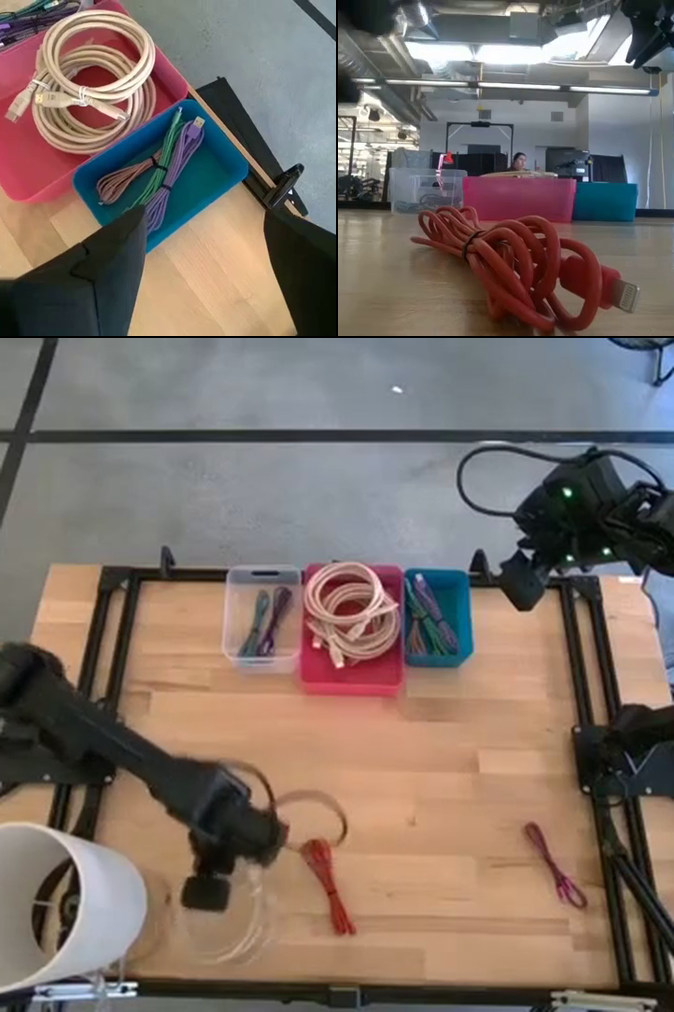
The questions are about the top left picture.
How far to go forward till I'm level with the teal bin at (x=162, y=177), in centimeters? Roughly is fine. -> About 28 cm.
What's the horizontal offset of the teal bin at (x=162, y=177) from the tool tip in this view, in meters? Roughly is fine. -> Close to 0.04 m left.
